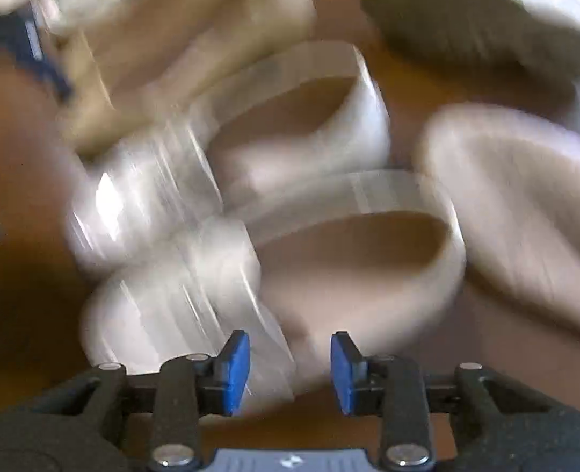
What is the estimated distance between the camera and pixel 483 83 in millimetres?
284

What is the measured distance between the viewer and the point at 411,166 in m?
0.259

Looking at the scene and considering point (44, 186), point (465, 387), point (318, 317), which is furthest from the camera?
point (44, 186)

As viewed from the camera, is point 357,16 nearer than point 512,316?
No

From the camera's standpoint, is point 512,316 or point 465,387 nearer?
point 465,387

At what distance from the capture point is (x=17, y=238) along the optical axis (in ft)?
0.825

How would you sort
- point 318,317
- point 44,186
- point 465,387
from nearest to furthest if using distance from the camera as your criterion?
point 465,387 → point 318,317 → point 44,186

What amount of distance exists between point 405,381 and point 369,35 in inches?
11.77

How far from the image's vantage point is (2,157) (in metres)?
0.277

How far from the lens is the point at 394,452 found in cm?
5.7

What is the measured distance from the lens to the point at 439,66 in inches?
11.39

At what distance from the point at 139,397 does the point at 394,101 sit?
10.37 inches

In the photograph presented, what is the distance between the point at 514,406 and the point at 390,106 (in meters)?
0.245

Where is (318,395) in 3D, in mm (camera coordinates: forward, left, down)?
(216, -16, 91)

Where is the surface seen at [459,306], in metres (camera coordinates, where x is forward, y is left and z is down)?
(0.229, -0.104, 0.043)

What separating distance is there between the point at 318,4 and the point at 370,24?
2.01 inches

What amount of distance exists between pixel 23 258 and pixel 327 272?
218 millimetres

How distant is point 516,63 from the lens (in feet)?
0.950

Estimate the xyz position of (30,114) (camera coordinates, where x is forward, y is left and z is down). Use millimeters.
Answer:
(289, 228, -109)

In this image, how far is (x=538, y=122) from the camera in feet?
0.891

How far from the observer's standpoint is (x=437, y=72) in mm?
287

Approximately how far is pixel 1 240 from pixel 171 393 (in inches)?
10.45

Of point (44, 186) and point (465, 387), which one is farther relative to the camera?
point (44, 186)
